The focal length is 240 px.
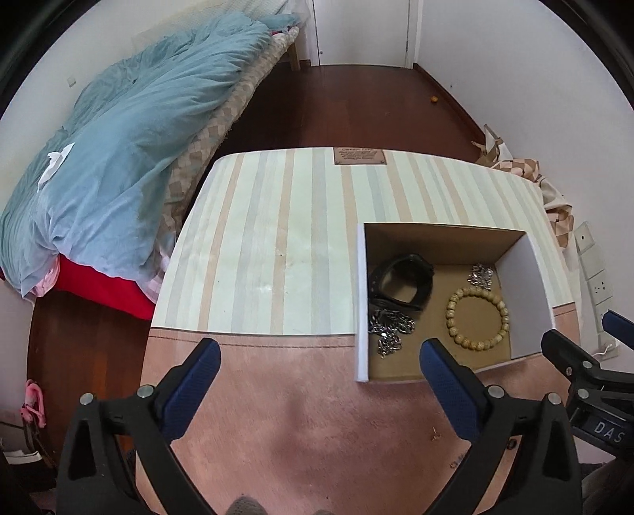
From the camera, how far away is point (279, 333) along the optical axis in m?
0.223

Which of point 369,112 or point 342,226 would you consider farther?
point 369,112

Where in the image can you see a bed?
[118,131]

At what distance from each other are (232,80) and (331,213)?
0.514m

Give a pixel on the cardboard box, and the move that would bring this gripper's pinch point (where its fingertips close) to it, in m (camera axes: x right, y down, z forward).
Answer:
(522, 300), offset (0.206, -0.002, 0.048)

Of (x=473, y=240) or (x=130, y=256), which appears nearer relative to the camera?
(x=473, y=240)

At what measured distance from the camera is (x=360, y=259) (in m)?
0.172

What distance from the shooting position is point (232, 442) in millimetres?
177

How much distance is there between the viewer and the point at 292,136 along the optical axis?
3.517 feet

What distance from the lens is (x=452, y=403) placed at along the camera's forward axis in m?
0.071

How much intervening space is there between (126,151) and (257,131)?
3.511ft

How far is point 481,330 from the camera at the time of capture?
20.3 cm

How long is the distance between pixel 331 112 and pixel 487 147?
861mm

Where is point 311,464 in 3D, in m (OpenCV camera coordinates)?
(-0.006, 0.176, 0.166)

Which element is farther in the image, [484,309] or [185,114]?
[185,114]

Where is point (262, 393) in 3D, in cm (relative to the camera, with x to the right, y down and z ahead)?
(-5.2, 11.5, 19.9)

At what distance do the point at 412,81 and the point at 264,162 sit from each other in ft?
6.237

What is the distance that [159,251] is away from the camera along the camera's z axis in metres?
0.316

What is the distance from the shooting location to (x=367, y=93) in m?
1.279
